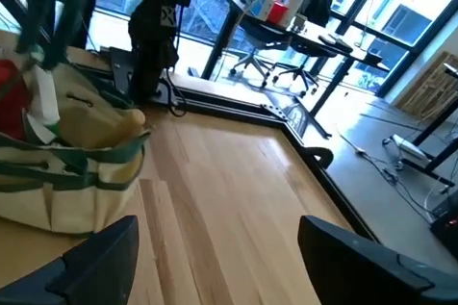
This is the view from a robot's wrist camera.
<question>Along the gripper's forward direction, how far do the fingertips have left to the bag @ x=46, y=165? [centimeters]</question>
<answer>approx. 16.0 cm</answer>
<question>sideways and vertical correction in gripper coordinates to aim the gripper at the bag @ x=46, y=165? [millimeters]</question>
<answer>left 141 mm; down 33 mm</answer>
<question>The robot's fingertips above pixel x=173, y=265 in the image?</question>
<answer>yes</answer>
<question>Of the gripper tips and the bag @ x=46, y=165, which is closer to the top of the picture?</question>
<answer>the bag @ x=46, y=165</answer>
